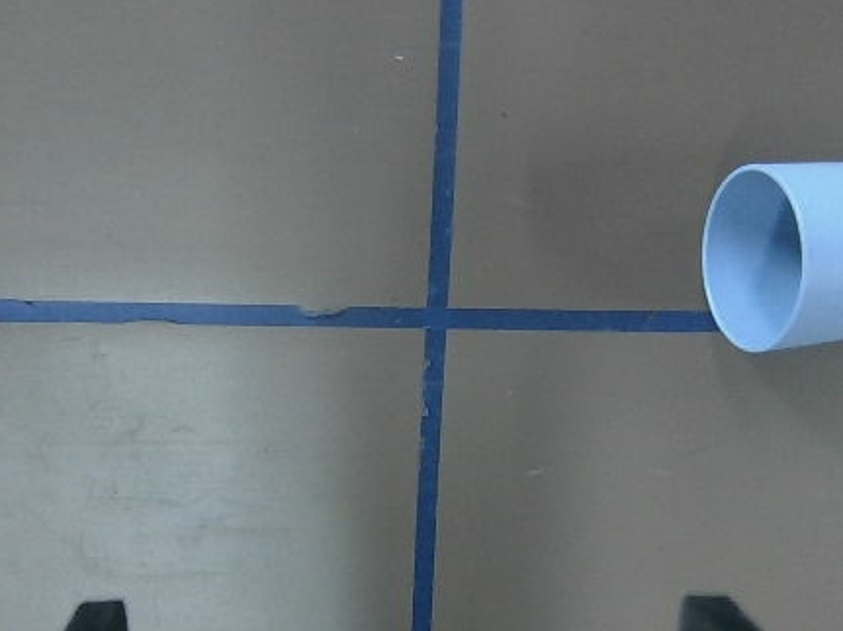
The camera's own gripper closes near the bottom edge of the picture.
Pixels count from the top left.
The distance from the fingertips to the cup at column 822, row 252 is 27.0 centimeters.
